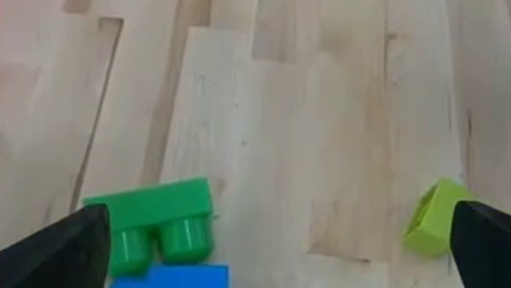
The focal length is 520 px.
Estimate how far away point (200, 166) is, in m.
0.305
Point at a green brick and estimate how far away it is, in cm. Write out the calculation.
Pixel: (425, 238)
Endpoints: (421, 253), (454, 182)
Size in pixels = √((454 - 421)² + (253 - 182)²) = 78 px
Real size ≈ 4.3 cm
Distance from the camera = focal length · real size / size in pixels = 520 · 4.3 / 78 = 28.7 cm
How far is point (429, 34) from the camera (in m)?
0.356
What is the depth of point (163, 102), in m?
0.324
